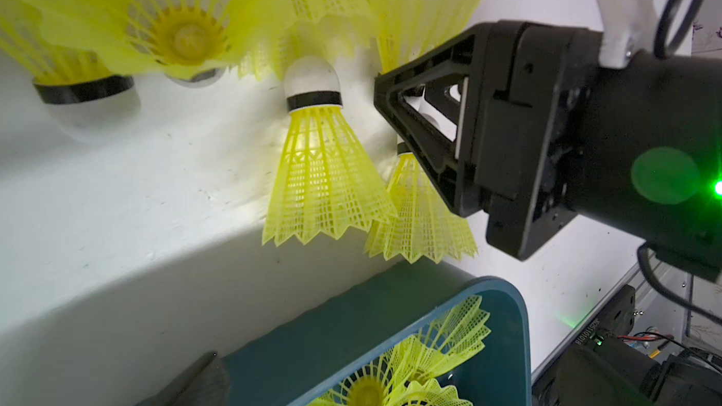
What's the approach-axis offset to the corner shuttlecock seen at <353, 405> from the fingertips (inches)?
2.1in
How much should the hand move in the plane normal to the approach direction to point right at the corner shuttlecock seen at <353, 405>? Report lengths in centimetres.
2.4cm to the left, then 10.6cm down
